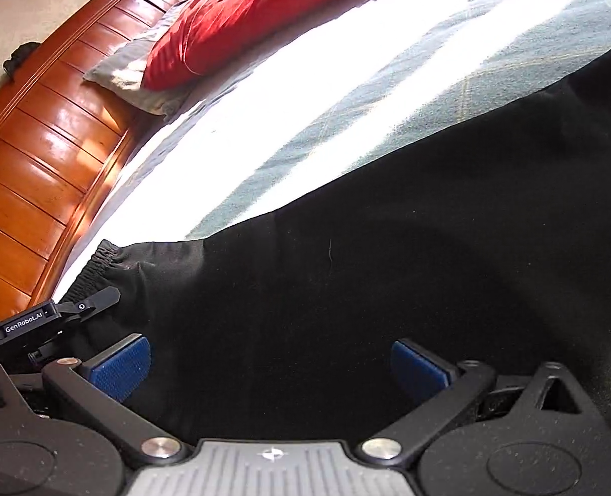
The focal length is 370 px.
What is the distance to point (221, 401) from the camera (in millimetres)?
255

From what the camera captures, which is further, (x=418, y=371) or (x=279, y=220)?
(x=279, y=220)

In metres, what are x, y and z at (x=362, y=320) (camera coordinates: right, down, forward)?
(0.034, 0.043, 0.217)

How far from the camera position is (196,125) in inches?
28.71

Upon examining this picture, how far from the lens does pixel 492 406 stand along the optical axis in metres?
0.079

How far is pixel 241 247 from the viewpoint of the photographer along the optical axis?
32.8 cm

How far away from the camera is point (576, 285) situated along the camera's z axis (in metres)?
0.143

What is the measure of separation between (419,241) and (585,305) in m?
0.107

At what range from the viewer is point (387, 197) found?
9.97 inches

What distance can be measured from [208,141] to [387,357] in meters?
0.525

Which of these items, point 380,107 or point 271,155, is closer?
point 380,107

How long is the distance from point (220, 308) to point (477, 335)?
214 millimetres

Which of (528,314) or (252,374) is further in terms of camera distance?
(252,374)

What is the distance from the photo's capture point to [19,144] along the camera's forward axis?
0.904 metres

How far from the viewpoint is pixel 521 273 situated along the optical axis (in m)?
0.166

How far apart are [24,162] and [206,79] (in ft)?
2.090

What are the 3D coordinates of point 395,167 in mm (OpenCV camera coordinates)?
(64, -57, 255)
